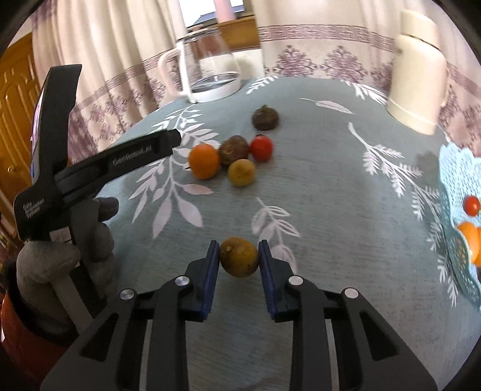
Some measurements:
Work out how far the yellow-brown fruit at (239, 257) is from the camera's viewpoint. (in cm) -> From the lens, the yellow-brown fruit at (239, 257) is about 10.5 cm away.
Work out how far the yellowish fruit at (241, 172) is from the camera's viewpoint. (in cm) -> From the lens, the yellowish fruit at (241, 172) is about 18.0 cm away.
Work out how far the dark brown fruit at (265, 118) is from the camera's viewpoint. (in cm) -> From the lens, the dark brown fruit at (265, 118) is about 24.7 cm away.
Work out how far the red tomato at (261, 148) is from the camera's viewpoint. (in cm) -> From the lens, the red tomato at (261, 148) is about 19.9 cm away.
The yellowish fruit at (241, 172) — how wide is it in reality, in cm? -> The span of the yellowish fruit at (241, 172) from edge to edge is 2.8 cm.
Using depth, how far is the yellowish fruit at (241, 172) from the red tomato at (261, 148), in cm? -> The vector from the yellowish fruit at (241, 172) to the red tomato at (261, 148) has a length of 4.2 cm.
